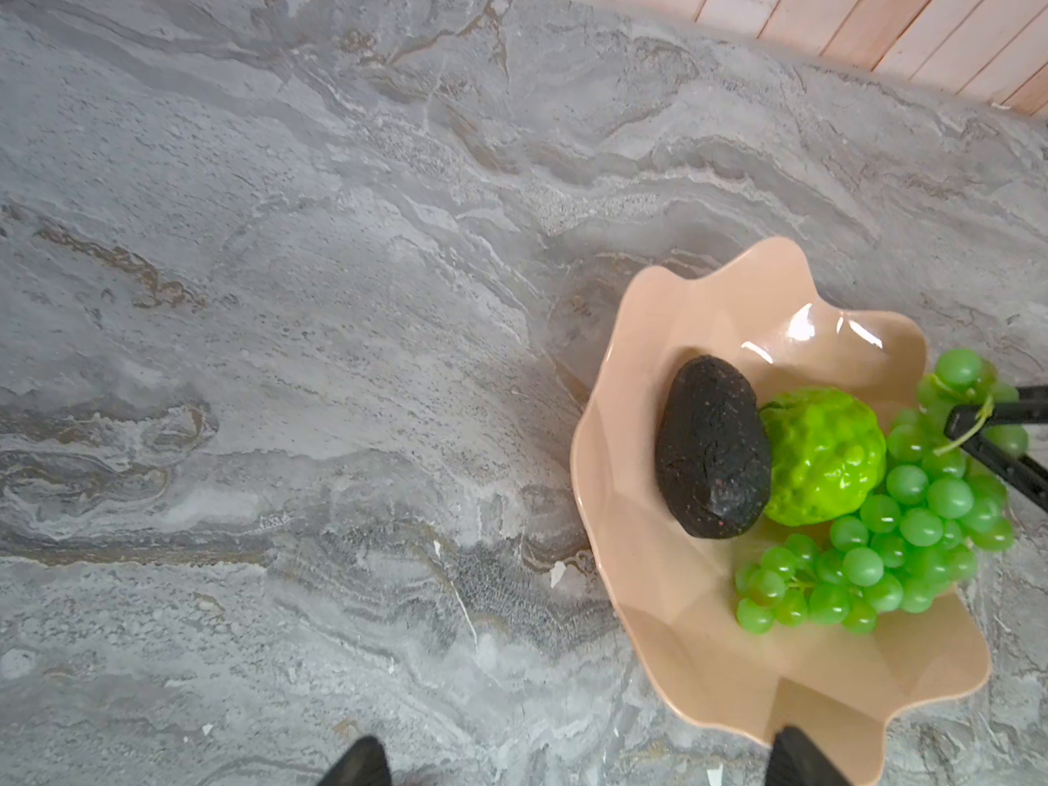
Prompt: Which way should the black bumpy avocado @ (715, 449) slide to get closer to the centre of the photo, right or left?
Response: left

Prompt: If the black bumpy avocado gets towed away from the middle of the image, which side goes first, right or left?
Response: right

